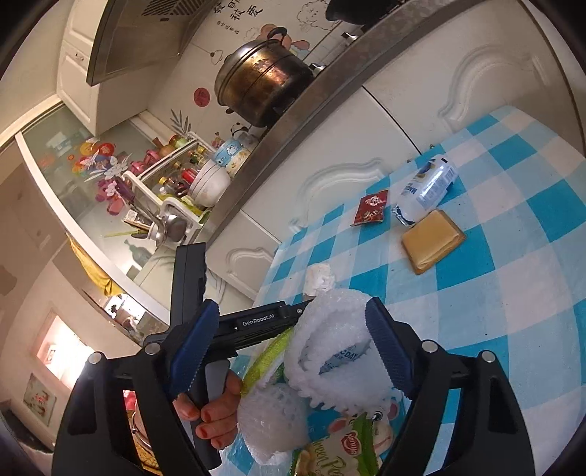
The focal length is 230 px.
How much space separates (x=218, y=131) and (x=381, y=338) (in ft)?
3.85

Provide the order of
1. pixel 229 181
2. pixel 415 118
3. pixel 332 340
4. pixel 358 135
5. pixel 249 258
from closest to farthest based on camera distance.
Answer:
1. pixel 332 340
2. pixel 415 118
3. pixel 358 135
4. pixel 229 181
5. pixel 249 258

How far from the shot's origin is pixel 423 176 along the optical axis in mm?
215

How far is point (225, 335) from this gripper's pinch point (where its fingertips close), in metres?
0.07

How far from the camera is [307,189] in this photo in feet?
1.54

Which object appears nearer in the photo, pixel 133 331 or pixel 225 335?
pixel 225 335

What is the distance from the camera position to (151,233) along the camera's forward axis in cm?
67.5

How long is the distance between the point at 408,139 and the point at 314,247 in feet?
0.88

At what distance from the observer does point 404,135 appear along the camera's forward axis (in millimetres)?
323

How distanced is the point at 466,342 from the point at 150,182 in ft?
3.03

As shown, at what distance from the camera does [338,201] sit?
464 mm

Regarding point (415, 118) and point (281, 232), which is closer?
point (415, 118)

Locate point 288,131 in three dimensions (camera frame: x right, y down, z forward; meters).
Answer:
(-0.011, -0.194, 0.362)

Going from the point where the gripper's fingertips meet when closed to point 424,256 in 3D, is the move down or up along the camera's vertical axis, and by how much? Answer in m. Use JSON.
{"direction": "up", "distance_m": 0.023}

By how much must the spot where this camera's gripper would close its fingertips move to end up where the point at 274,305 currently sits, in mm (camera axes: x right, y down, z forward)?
(-18, 15, 48)

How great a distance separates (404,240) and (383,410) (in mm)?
176

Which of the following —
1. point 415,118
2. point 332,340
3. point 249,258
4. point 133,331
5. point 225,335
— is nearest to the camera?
point 332,340

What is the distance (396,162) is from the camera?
14.27 inches

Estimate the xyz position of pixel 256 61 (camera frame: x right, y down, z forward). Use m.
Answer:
(-0.096, -0.463, 0.434)

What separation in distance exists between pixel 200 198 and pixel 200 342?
1.934 ft

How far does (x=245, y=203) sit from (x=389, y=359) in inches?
20.46

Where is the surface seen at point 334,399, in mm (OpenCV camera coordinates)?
(26, 102, 120)

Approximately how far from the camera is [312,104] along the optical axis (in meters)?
0.32

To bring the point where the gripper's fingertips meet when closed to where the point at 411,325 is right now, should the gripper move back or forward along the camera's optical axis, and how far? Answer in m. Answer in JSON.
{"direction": "forward", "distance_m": 0.036}

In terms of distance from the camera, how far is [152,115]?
995 mm

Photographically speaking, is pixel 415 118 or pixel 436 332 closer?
pixel 436 332

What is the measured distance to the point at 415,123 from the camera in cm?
30.0
